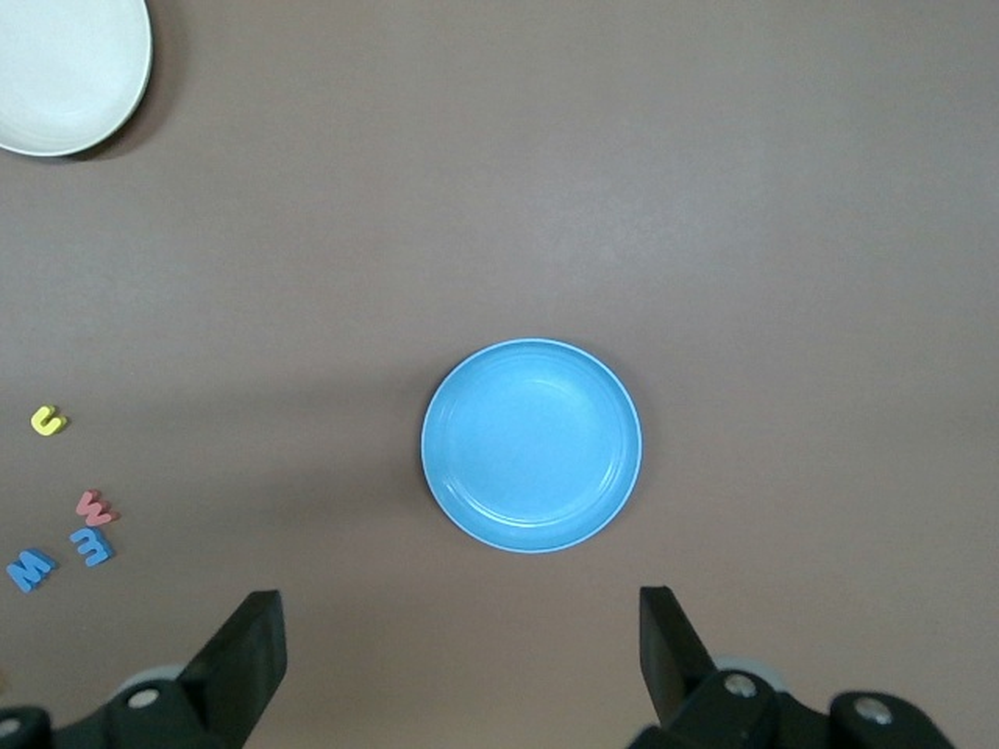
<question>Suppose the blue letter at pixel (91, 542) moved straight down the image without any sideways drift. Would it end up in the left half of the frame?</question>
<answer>yes</answer>
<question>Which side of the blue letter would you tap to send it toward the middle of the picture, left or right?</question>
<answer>left</answer>
